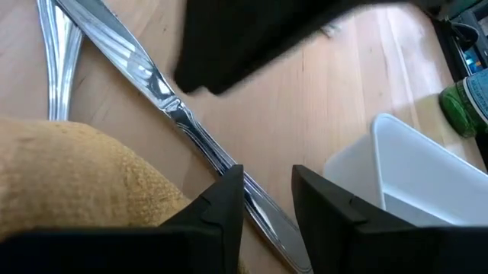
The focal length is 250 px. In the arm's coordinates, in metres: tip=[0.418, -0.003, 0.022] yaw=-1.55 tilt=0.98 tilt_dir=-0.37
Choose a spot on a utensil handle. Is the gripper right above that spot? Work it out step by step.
Utensil handle: at (270, 218)
Spot straight below the gripper: (240, 191)
Error right in the picture: about 0.019 m
Error up in the picture: about -0.011 m
Picture right, in the arm's axes = (cos(yaw), sin(yaw)) = (cos(-1.55), sin(-1.55)) = (0.021, -1.000)
Picture up, in the arm's axes = (-sin(yaw), cos(yaw)) = (1.000, 0.021)
Move = error right * picture right + error up * picture up = 0.019 * (0.021, -1.000) + (-0.011) * (1.000, 0.021) = (-0.011, -0.019) m
New position = tip + move = (0.418, -0.003) + (-0.011, -0.019) = (0.407, -0.022) m
Distance to move = sqrt((-0.011)^2 + (-0.019)^2) = 0.022 m
Lined up (within 0.02 m)? 0.022 >= 0.02, so no
